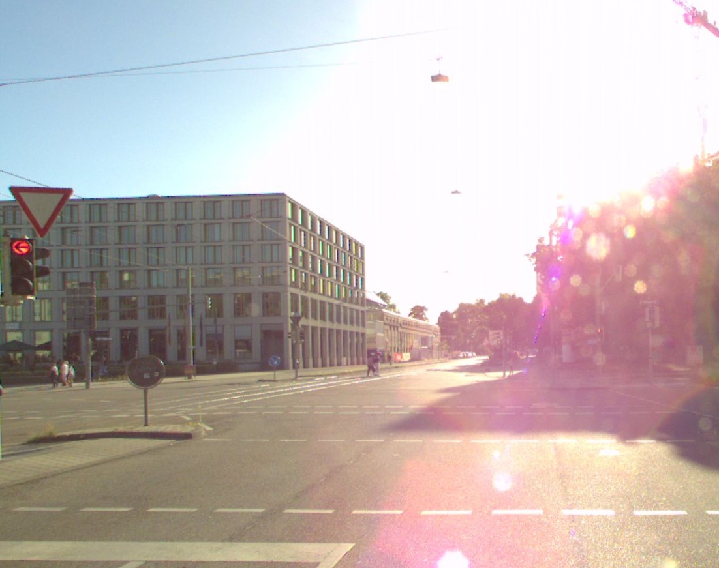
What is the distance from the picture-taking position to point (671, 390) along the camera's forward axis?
2025 cm

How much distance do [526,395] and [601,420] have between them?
301 inches

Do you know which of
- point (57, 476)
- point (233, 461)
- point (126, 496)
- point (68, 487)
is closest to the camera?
point (126, 496)

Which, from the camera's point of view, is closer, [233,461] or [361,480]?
[361,480]

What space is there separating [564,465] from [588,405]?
31.9 ft

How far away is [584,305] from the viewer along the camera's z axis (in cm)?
4496

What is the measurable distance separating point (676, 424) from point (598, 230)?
1314 inches

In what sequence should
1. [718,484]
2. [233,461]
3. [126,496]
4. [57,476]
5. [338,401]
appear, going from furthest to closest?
1. [338,401]
2. [233,461]
3. [57,476]
4. [126,496]
5. [718,484]

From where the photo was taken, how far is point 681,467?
7.66 metres

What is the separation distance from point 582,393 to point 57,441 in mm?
15290

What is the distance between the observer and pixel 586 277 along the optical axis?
4519 cm

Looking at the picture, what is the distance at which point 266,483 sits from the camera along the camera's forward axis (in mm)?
8078

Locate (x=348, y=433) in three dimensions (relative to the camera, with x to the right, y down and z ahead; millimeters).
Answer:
(-142, 2907, 12759)

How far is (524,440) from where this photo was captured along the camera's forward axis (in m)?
10.8

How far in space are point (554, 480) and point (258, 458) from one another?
15.2 ft

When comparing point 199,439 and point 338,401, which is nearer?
point 199,439

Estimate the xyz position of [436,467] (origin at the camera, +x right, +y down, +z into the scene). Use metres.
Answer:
(1.08, 2.51, 8.66)

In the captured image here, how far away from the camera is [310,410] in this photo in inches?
712

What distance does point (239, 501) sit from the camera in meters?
7.14

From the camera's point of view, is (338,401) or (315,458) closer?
(315,458)

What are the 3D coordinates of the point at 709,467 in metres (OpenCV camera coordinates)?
(4.62, 2.40, 7.44)

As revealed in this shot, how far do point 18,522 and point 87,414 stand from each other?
1418 centimetres

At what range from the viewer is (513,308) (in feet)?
242
